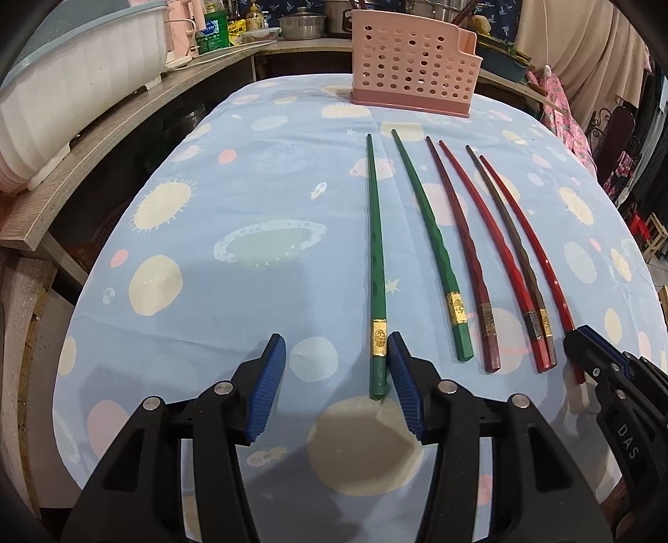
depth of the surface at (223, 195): 190 mm.
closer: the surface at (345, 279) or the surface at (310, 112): The surface at (345, 279).
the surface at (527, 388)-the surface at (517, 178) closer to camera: The surface at (527, 388).
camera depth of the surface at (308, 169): 206 mm.
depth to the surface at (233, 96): 355 mm.
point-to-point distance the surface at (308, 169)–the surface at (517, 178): 221 mm.
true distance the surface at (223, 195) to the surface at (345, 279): 126 mm.
